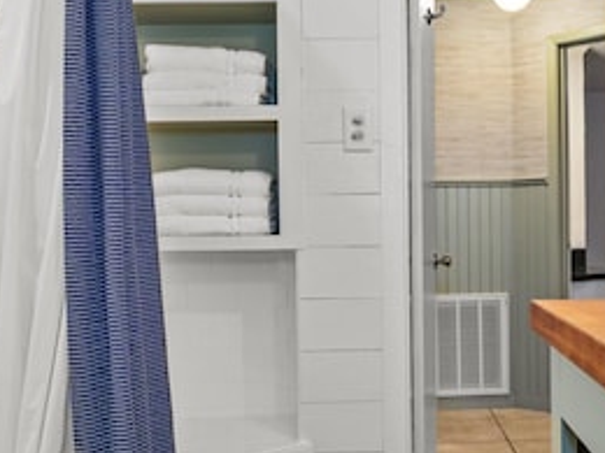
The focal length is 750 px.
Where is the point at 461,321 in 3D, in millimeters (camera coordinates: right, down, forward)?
(948, 566, 4329)

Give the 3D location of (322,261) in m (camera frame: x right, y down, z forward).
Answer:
(0.07, 0.10, 2.24)

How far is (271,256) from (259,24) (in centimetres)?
74

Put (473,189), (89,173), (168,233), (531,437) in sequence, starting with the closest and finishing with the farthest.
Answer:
(89,173) < (168,233) < (531,437) < (473,189)

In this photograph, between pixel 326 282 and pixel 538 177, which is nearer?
pixel 326 282

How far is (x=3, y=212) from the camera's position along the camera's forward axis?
1.45 m

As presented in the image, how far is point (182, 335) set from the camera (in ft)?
8.16

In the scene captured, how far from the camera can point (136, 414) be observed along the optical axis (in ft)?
4.82

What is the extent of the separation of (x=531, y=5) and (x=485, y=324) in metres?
1.93

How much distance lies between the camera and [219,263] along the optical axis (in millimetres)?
2479

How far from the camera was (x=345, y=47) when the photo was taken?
2.24 m

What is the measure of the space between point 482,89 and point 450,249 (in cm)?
99

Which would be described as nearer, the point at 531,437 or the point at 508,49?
the point at 531,437

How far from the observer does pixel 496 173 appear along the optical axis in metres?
4.36

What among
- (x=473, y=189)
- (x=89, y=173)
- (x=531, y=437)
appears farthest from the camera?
(x=473, y=189)

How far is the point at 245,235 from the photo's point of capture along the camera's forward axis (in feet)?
7.18

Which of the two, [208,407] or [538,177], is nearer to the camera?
[208,407]

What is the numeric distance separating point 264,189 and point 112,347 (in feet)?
2.88

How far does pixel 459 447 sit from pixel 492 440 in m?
0.20

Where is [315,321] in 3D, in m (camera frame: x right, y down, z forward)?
(0.05, 0.28, 2.24)

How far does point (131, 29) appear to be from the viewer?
1583 mm

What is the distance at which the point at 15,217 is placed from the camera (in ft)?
4.70

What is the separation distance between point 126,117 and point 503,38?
342cm
